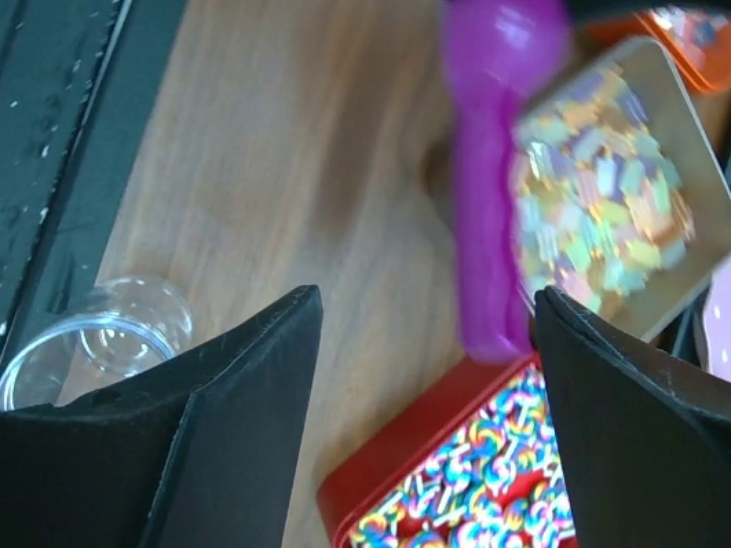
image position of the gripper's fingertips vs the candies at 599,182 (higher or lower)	lower
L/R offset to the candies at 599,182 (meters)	right by 0.131
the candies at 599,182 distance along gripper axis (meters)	0.215
